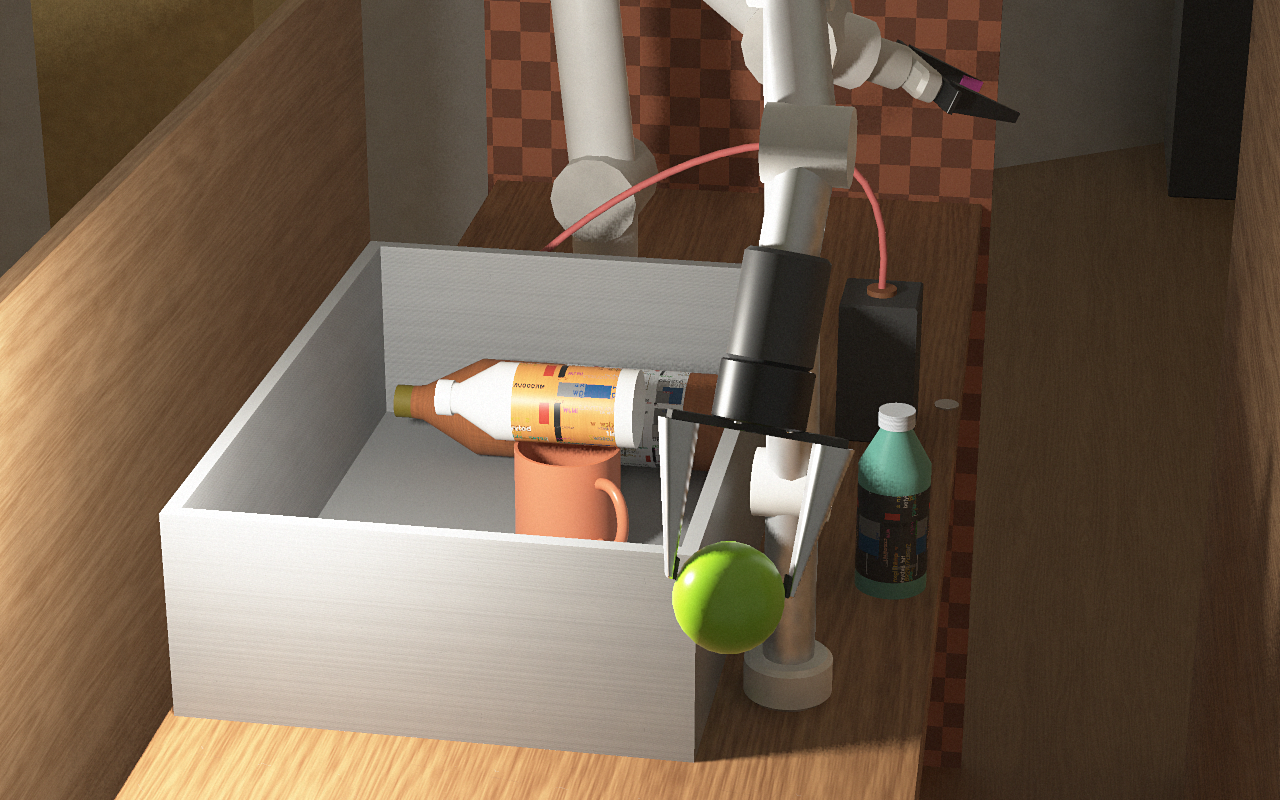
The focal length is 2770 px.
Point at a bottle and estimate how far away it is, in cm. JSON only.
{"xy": [550, 403], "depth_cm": 228.3}
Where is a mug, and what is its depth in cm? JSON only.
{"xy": [569, 491], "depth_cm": 228.7}
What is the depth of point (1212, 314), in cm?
493.9
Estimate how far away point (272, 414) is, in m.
2.262
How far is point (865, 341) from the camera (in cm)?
253.5
